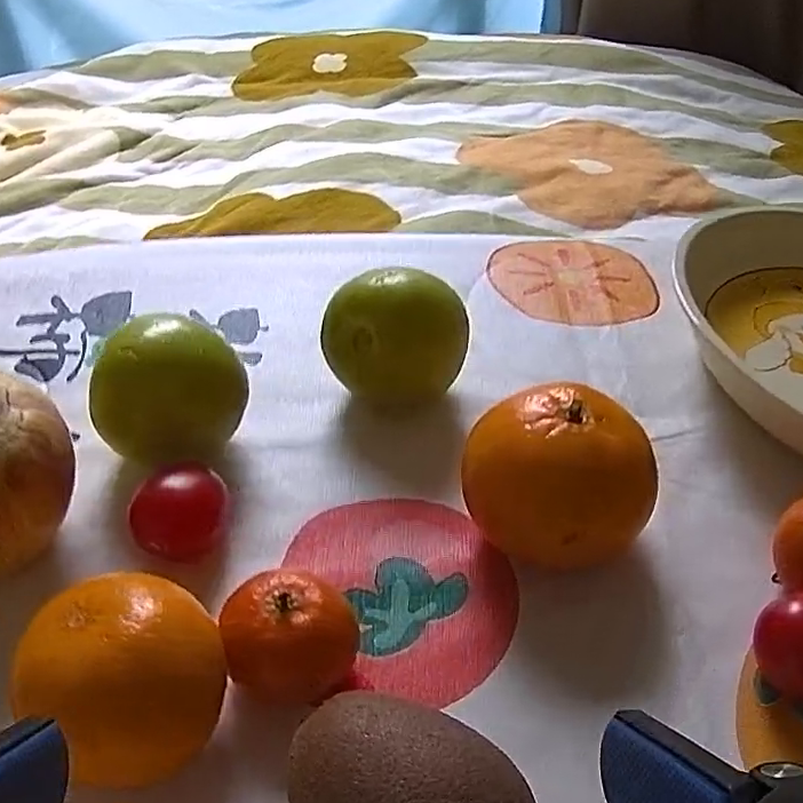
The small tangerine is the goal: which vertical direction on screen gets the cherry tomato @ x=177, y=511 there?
down
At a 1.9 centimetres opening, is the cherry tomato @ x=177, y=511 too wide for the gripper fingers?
yes
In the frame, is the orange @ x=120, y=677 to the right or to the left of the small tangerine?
left
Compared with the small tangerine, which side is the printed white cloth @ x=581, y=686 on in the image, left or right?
right
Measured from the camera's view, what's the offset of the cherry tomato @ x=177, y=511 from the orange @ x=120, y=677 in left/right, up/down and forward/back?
0.2 centimetres right / 4.1 centimetres up / 6.4 centimetres forward
